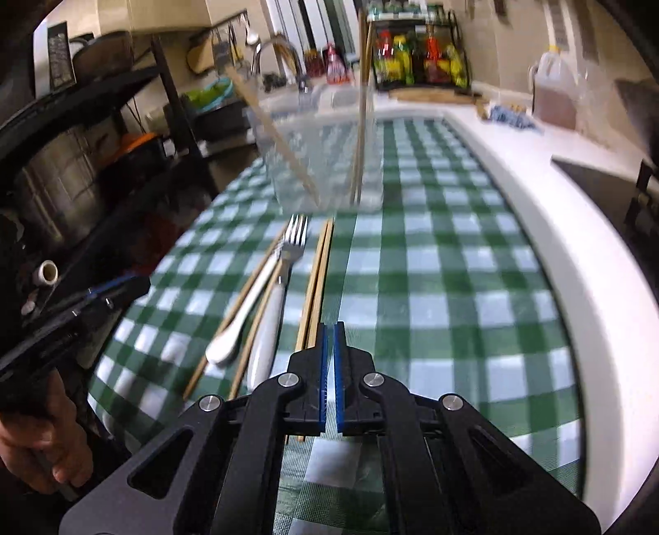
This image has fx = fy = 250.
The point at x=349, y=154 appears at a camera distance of 10 inches.
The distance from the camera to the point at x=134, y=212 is 22 inches.
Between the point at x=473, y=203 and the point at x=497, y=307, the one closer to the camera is the point at x=497, y=307.
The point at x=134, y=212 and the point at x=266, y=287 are 25 inches apart.
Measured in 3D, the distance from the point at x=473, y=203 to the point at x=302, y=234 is 9 inches.
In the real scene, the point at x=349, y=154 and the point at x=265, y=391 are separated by 10 inches, point to point.
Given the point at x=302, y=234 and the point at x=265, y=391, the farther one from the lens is the point at x=302, y=234.
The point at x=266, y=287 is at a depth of 10 inches.
